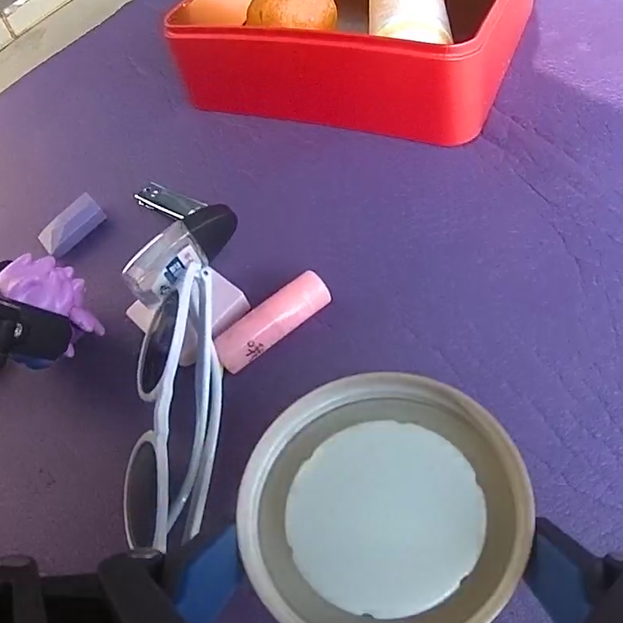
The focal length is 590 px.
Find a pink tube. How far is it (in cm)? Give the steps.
Position in the image: (301, 298)
Endpoints: (220, 359), (323, 282)
Span in the image = √((323 - 220)² + (359 - 282)²) = 129 px
True span ≈ 5.3 cm
Depth = focal length · true span / span in the image = 590 · 5.3 / 129 = 24.2 cm
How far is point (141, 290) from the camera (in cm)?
22.1
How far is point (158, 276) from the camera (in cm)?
21.8
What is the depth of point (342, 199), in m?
0.28
